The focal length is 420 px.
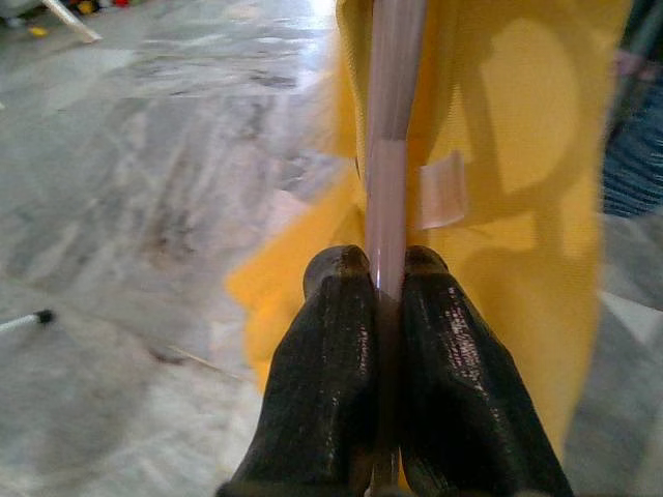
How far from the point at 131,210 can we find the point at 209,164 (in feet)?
0.800

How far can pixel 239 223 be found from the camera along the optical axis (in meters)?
1.033

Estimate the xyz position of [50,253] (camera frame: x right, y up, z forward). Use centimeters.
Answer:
(-65.5, -2.1, 97.4)

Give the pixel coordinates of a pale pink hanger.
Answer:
(392,136)

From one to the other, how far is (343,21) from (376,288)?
60mm

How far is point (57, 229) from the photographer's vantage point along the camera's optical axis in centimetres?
101.8

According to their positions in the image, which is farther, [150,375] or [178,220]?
[178,220]

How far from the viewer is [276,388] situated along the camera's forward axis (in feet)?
0.200

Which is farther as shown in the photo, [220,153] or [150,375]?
[220,153]

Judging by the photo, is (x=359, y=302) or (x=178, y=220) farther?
(x=178, y=220)

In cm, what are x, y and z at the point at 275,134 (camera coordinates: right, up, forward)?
(-16.8, 32.9, 125.4)

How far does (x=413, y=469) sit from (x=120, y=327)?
0.922 m

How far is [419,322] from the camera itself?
6.8cm

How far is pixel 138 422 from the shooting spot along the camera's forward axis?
0.758m

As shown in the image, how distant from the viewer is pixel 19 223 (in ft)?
3.384

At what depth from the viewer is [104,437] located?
29.49 inches

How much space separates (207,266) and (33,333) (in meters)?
0.369

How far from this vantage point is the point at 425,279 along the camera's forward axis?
75 mm
